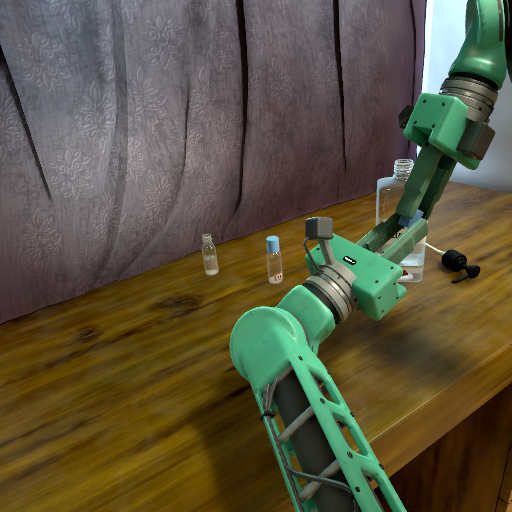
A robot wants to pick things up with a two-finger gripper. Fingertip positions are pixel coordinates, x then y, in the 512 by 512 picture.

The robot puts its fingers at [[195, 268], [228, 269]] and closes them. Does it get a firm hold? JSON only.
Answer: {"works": true}

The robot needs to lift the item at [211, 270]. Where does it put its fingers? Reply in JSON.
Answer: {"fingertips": [[199, 270], [223, 267]]}

